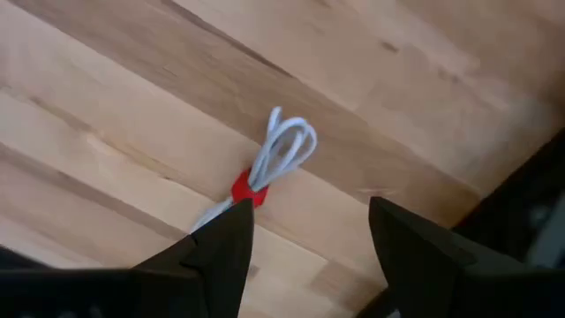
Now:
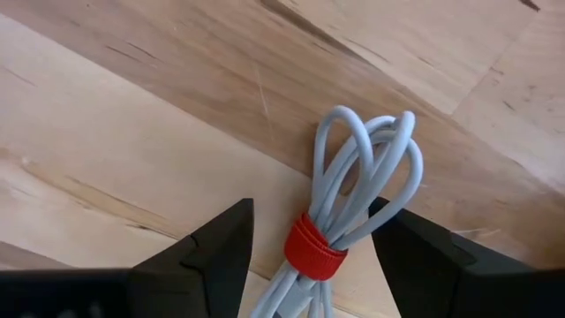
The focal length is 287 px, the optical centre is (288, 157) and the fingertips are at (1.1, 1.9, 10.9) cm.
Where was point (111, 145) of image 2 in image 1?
[152, 126]
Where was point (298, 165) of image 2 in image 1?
[258, 138]
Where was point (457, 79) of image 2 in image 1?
[354, 92]
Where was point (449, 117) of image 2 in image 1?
[352, 113]
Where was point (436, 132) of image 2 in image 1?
[344, 121]
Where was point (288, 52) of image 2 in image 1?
[255, 75]
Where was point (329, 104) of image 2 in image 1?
[277, 104]
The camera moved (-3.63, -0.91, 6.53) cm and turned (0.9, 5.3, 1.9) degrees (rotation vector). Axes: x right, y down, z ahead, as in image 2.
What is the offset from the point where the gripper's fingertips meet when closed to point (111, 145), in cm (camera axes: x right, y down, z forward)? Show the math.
Same point in image 1: (152, 126)
Lens distortion: small, but there's too little parallax to triangulate reliably
Depth ≈ 10.8 cm
Right of the camera = (x - centre x) · depth / focal length = (111 - 288) · 10.8 / 287 = -6.7 cm
Down from the camera = (y - centre y) · depth / focal length = (145 - 157) · 10.8 / 287 = -0.5 cm
From the fingertips = (right, down, depth) - fingertips = (-6.7, -0.5, 10.8) - (1.1, 1.9, 10.9) = (-7.8, -2.4, -0.1) cm
Between the fingers? no
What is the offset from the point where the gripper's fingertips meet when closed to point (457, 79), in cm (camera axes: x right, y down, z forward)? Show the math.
Same point in image 1: (354, 92)
Lens distortion: small
Without the rotation = (354, 92) rotated by (-0.9, -5.3, -1.9) degrees = (324, 96)
Parallax in x = 324 - 457 = -133 px
Pixels from centre = 324 - 288 = 36 px
Depth = (focal length · move right - pixels from centre · move ahead) / parallax = (287 · (-3.63) - 36 · 6.53) / (-133) = (-1041.81 - 235.08) / (-133) = -1276.89 / (-133) = 9.6 cm
Right of the camera = (x - centre x) · depth / focal length = (457 - 288) · 9.6 / 287 = 5.7 cm
Down from the camera = (y - centre y) · depth / focal length = (79 - 157) · 9.6 / 287 = -2.6 cm
From the fingertips = (right, down, depth) - fingertips = (5.7, -2.6, 9.6) - (1.1, 1.9, 10.9) = (4.6, -4.5, -1.3) cm
Between the fingers? no
